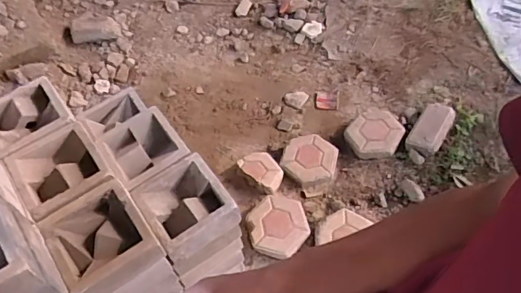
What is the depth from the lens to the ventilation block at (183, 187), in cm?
117.9
